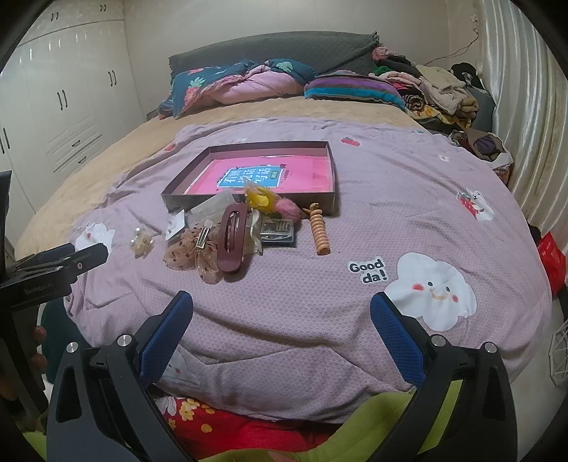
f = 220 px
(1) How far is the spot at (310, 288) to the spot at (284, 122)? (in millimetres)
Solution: About 647 mm
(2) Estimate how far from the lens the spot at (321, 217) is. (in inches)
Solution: About 12.0 in
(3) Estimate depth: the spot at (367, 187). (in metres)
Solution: About 0.373 m
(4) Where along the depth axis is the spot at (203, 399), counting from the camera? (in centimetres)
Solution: About 22.8 cm
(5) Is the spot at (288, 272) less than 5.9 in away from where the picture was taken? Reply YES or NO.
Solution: NO
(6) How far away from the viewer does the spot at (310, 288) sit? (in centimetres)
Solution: About 24.1 cm
